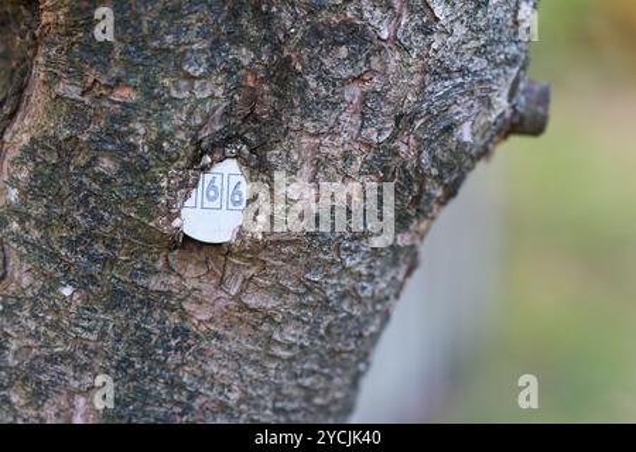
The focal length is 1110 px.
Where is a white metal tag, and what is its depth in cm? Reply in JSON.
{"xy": [216, 204], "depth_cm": 36.1}
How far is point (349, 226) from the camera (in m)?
0.368
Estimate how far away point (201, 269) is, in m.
0.371
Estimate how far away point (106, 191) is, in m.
0.354
